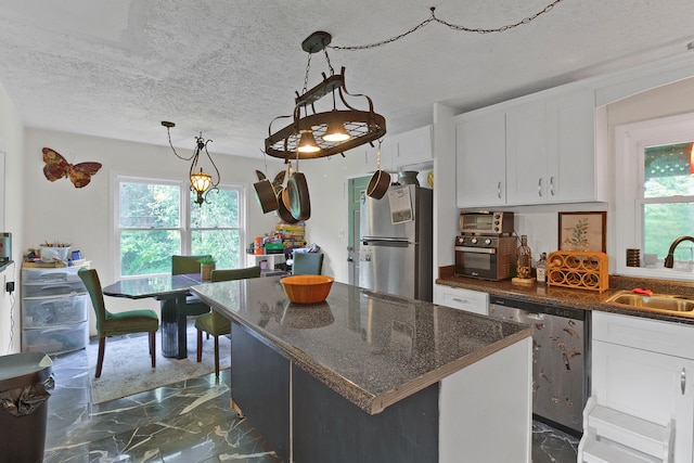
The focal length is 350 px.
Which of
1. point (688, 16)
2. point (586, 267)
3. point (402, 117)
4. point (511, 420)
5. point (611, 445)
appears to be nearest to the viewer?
point (511, 420)

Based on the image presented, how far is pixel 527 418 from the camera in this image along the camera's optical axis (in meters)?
1.36

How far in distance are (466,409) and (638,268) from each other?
2190 millimetres

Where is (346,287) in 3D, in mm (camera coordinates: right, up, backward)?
(-3, -364, -2246)

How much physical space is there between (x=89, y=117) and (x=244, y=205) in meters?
2.24

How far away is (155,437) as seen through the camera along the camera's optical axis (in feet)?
7.19

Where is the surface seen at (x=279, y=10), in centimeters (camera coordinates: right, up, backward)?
(-32, 105, -165)

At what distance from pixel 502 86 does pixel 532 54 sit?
47cm

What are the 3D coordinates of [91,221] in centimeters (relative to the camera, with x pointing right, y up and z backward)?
(-301, 12, -411)

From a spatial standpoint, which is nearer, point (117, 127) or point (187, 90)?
point (187, 90)

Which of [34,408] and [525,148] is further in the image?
[525,148]

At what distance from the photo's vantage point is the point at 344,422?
4.54 ft

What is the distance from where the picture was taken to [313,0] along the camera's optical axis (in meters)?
1.57

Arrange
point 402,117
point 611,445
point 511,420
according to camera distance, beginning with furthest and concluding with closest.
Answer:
1. point 402,117
2. point 611,445
3. point 511,420

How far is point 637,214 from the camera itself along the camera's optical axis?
2488mm

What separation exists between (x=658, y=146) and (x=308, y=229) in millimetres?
4230

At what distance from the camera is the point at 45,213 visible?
12.6ft

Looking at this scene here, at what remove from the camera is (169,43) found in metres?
1.96

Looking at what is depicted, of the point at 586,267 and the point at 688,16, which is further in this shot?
the point at 586,267

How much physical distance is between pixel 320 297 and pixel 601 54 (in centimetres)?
220

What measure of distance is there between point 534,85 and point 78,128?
4432mm

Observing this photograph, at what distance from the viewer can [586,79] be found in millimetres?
2346

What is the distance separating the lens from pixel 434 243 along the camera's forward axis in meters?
2.99
